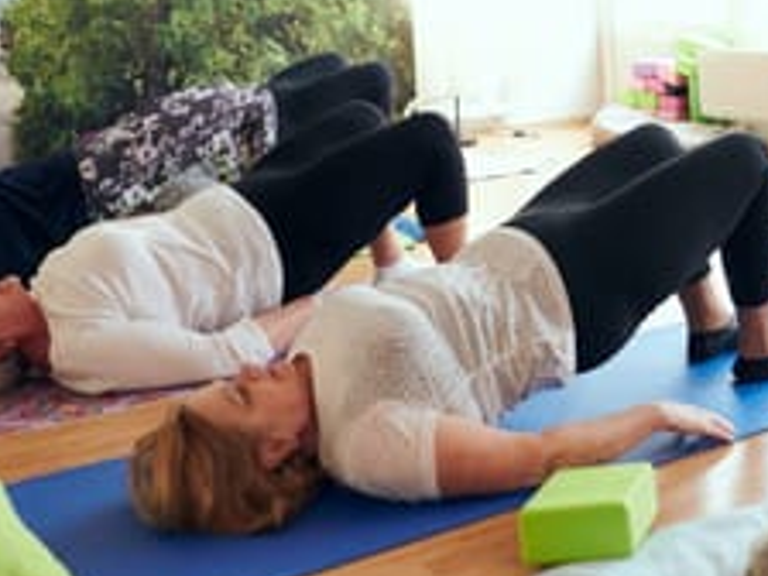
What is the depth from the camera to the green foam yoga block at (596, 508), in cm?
198.6
